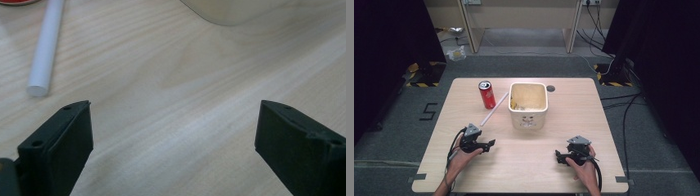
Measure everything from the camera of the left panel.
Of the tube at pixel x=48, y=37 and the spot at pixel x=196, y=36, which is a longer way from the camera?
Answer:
the spot at pixel x=196, y=36
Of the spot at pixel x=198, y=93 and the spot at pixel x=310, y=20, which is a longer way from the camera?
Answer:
the spot at pixel x=310, y=20
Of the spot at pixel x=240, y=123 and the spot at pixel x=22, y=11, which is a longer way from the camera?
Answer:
the spot at pixel x=22, y=11
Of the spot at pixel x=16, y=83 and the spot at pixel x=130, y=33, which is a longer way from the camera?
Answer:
the spot at pixel x=130, y=33
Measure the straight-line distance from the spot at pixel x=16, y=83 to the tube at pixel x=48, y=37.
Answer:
about 3.9 cm
